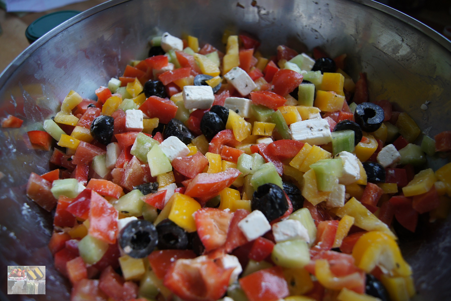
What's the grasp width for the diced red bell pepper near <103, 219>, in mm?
16 mm.
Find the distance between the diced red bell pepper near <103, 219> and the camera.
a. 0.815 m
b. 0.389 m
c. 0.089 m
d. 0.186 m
d. 0.186 m
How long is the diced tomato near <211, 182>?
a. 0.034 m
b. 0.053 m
a. 0.034 m
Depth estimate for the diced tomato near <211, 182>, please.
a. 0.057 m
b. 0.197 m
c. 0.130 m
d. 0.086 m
b. 0.197 m
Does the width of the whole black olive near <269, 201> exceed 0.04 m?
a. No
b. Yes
a. No
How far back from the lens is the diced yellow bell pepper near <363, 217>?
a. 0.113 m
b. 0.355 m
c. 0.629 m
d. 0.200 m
d. 0.200 m
